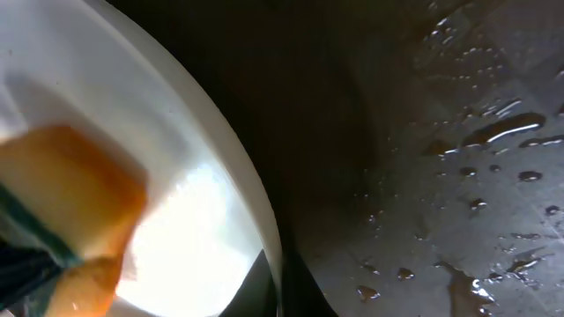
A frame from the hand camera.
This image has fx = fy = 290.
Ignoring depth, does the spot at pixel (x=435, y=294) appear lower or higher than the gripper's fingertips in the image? lower
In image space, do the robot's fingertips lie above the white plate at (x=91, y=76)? no
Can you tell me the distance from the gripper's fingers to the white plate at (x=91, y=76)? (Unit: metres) roughly 0.088 m
